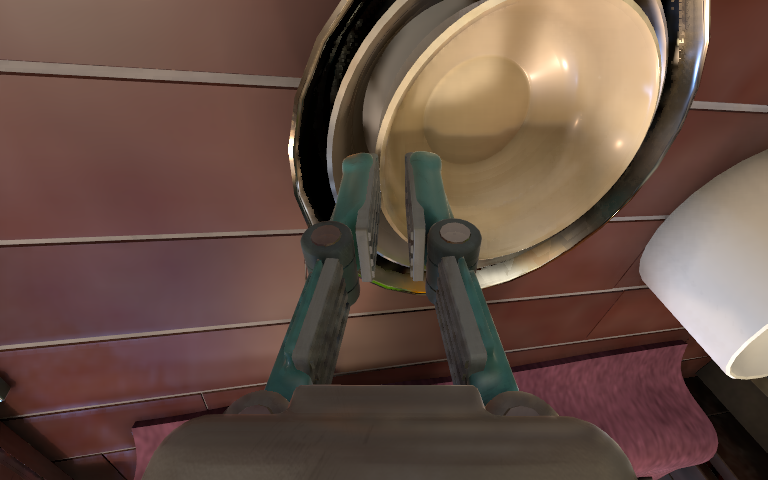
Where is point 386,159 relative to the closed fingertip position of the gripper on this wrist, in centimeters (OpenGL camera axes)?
(-0.2, 2.1, -2.7)

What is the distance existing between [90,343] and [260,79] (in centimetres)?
23.1

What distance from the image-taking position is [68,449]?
0.35 metres

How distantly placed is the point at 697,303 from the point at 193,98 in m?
0.37

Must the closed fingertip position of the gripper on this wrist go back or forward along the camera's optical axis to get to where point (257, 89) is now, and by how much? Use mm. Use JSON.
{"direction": "forward", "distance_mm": 39}

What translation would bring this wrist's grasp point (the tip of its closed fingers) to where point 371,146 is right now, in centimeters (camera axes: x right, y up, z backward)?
(-1.0, 3.5, -5.9)

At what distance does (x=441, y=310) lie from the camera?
100 mm

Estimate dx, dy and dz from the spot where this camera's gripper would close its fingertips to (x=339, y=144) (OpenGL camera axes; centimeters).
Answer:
(-2.1, 2.4, -1.3)

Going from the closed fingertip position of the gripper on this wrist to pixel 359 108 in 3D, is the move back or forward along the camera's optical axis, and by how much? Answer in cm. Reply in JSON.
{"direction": "forward", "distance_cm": 4.0}

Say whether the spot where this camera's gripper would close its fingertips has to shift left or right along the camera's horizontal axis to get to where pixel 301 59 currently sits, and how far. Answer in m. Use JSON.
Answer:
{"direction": "left", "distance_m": 0.041}

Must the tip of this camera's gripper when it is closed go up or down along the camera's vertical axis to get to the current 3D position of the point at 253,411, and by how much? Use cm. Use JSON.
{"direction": "down", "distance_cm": 4.6}

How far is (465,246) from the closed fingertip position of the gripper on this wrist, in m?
0.04

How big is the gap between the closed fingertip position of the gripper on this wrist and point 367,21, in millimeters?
87

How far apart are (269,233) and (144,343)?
140 mm

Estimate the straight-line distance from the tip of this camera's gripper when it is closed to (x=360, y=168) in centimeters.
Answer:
1.7

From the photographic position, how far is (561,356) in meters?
0.45

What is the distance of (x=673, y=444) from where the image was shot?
0.44 meters

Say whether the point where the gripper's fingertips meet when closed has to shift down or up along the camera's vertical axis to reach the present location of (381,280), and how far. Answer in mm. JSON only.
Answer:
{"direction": "down", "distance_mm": 36}

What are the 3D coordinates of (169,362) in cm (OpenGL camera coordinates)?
(-17.2, -9.8, -29.4)

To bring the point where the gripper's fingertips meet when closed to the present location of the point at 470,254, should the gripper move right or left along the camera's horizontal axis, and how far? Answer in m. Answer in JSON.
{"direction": "right", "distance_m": 0.020}
